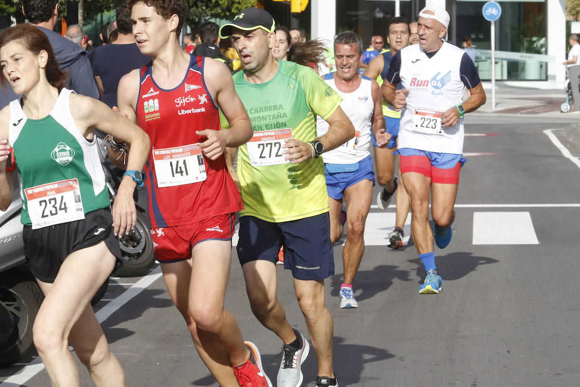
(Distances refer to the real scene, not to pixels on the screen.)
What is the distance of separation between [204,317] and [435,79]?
14.3ft

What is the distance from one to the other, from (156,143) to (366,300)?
3.63m

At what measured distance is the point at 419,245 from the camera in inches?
334

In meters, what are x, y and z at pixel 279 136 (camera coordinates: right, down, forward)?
(-0.05, -0.29, 5.50)

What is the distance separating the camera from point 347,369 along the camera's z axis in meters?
6.21

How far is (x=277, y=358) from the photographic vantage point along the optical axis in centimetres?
648

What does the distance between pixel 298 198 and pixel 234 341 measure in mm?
968

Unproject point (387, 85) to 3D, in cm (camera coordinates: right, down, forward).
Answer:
(80, -88, 888)

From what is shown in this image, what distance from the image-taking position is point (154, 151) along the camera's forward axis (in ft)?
16.0

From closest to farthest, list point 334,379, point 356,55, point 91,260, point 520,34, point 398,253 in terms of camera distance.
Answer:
point 91,260 → point 334,379 → point 356,55 → point 398,253 → point 520,34

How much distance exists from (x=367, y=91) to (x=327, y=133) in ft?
10.1

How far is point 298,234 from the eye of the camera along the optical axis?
218 inches

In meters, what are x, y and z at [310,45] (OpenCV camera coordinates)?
(0.15, -1.11, 8.16)

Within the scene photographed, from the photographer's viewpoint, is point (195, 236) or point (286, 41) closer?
point (195, 236)

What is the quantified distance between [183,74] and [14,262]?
1837 millimetres

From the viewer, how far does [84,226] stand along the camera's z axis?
4.51 meters

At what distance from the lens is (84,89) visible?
6.72m

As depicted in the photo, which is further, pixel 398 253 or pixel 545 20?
pixel 545 20

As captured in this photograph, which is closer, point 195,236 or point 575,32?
point 195,236

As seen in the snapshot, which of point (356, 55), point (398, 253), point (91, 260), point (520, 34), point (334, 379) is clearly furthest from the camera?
point (520, 34)

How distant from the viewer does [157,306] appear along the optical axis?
8127 millimetres

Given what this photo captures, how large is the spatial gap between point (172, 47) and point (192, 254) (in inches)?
37.0

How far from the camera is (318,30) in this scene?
45.5m
